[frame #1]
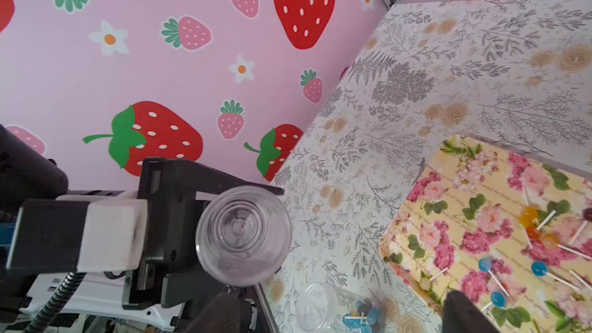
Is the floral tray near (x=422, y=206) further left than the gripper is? no
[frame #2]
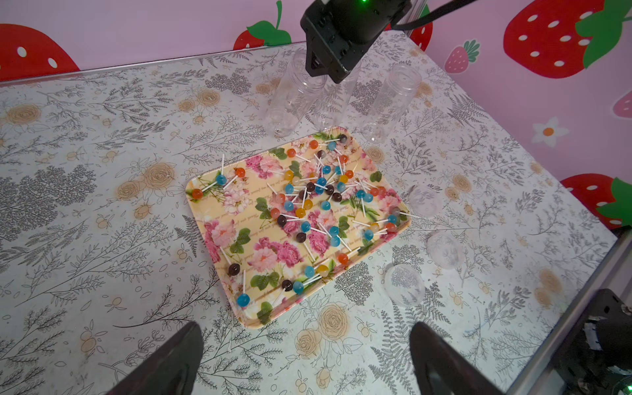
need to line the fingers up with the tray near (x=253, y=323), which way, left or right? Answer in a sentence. In the photo, the tray near (x=253, y=323) is found to the left of the gripper.
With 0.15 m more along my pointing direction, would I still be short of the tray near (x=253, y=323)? no
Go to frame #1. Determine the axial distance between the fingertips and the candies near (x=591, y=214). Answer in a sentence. The remaining forward travel before the fingers are even with the candies near (x=591, y=214) is 0.187 m.
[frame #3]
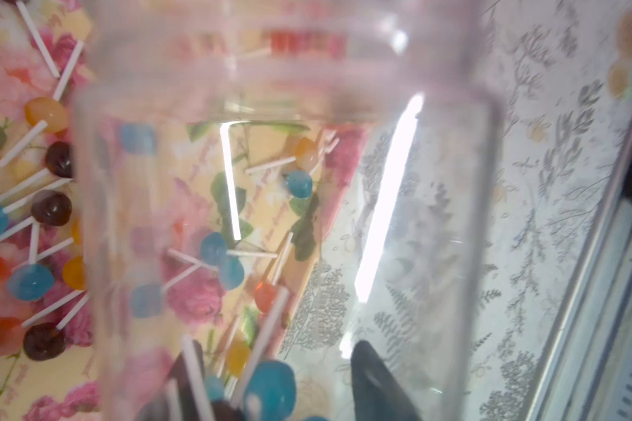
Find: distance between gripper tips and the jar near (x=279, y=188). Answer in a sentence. The gap between the jaw tips and the jar near (x=279, y=188) is about 0.081 m.
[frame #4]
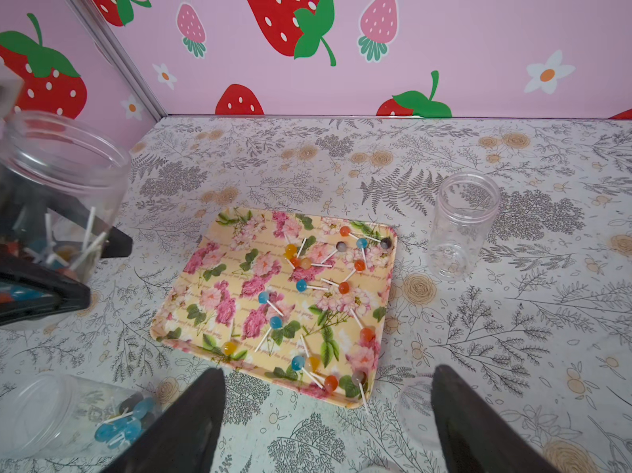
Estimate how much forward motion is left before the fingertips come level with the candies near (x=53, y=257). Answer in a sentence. Moving straight along its axis, the tool tip reaches the level of the candies near (x=53, y=257) after 0.069 m.
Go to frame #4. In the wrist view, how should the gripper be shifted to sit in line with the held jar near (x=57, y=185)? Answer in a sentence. To aim the arm at the held jar near (x=57, y=185), jog it 0.148 m left and 0.045 m up.
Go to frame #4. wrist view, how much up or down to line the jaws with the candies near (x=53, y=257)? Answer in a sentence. The vertical component of the candies near (x=53, y=257)'s offset from the gripper axis, in the wrist image, is 0.006 m up.
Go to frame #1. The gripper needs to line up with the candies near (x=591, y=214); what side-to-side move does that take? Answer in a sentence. Taken left-right from the claw, the candies near (x=591, y=214) are located 0.269 m right.
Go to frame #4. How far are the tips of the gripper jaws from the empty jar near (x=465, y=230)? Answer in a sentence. The gap from the gripper tips to the empty jar near (x=465, y=230) is around 0.209 m.
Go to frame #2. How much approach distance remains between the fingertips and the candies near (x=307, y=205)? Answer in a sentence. The candies near (x=307, y=205) lie ahead of the gripper tips, along the gripper axis, by 0.231 m.
